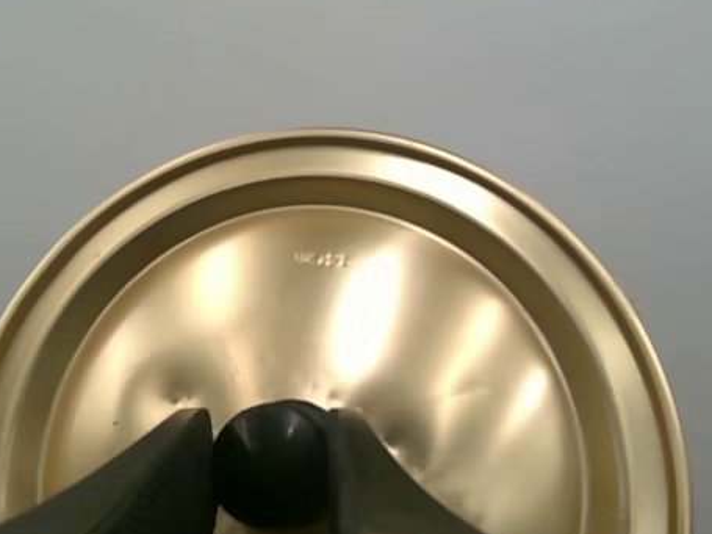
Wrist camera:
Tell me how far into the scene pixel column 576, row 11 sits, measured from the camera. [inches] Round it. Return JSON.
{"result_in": 16}

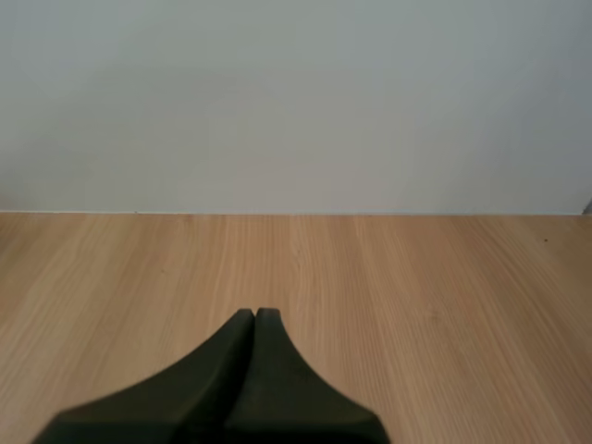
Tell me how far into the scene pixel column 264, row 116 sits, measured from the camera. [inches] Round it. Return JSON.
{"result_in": 15}

